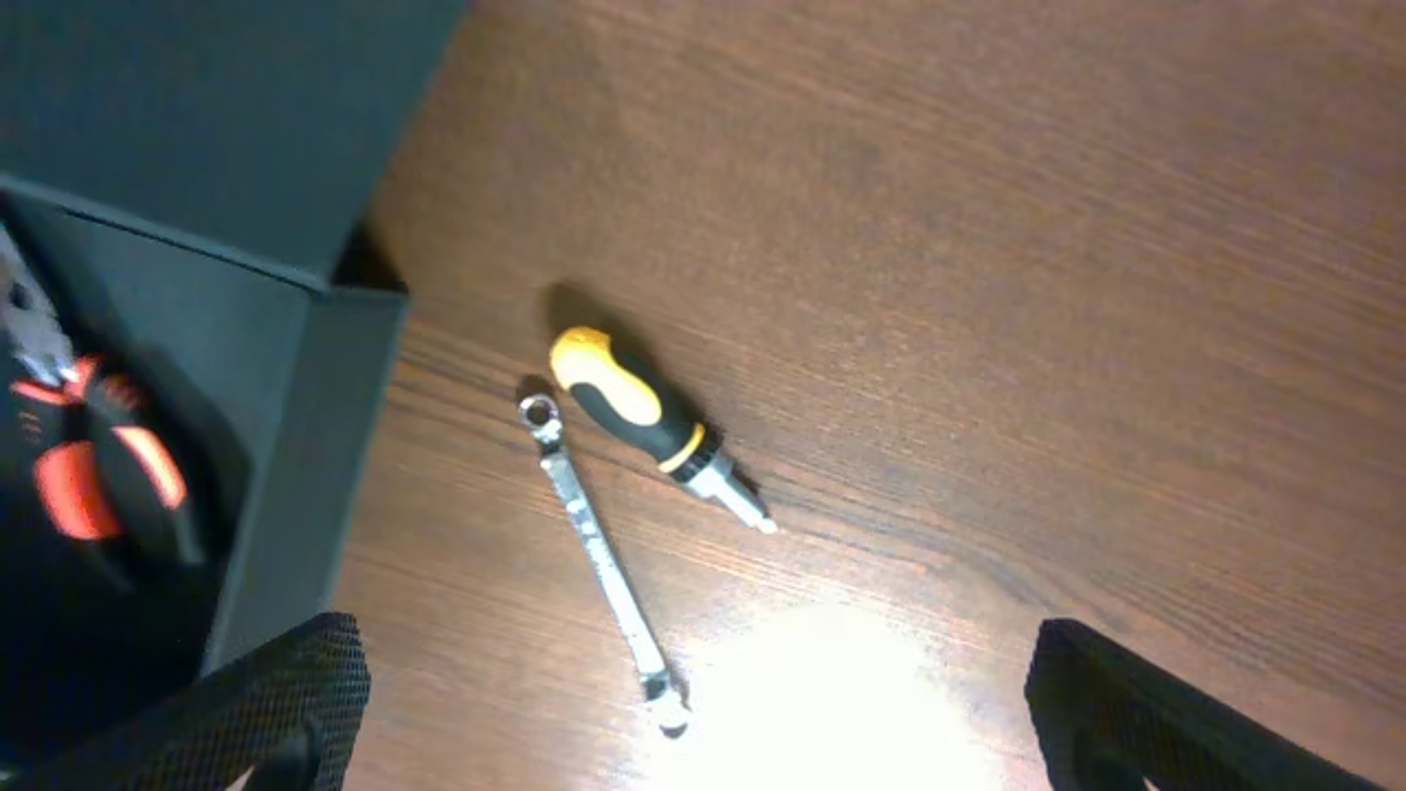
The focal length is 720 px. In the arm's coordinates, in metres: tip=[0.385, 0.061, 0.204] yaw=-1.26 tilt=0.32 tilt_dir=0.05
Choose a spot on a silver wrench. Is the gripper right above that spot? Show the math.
Silver wrench: pixel (539, 409)
Spot straight below the gripper: (657, 428)
Offset right in the picture ≈ -0.048 m
Offset up in the picture ≈ 0.004 m
Picture right, in the arm's axes = (cos(yaw), sin(yaw)) = (cos(-1.26), sin(-1.26)) = (0.306, -0.952)
Picture up, in the arm's axes = (-sin(yaw), cos(yaw)) = (0.952, 0.306)
Move = offset right * picture right + offset up * picture up = -0.048 * (0.306, -0.952) + 0.004 * (0.952, 0.306) = (-0.011, 0.047) m
New position = tip + move = (0.385, 0.061) + (-0.011, 0.047) = (0.374, 0.108) m
Length of the move = sqrt((-0.011)^2 + 0.047^2) = 0.048 m
Lined up (within 0.02 m)? 0.048 >= 0.02, so no
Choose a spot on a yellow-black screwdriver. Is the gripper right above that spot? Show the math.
Yellow-black screwdriver: pixel (618, 387)
Spot straight below the gripper: (657, 428)
Offset right in the picture ≈ -0.015 m
Offset up in the picture ≈ 0.016 m
Picture right, in the arm's axes = (cos(yaw), sin(yaw)) = (cos(-1.26), sin(-1.26)) = (0.306, -0.952)
Picture up, in the arm's axes = (-sin(yaw), cos(yaw)) = (0.952, 0.306)
Move = offset right * picture right + offset up * picture up = -0.015 * (0.306, -0.952) + 0.016 * (0.952, 0.306) = (0.011, 0.019) m
New position = tip + move = (0.385, 0.061) + (0.011, 0.019) = (0.396, 0.080) m
Length of the move = sqrt(0.011^2 + 0.019^2) = 0.022 m
Lined up (within 0.02 m)? 0.022 >= 0.02, so no
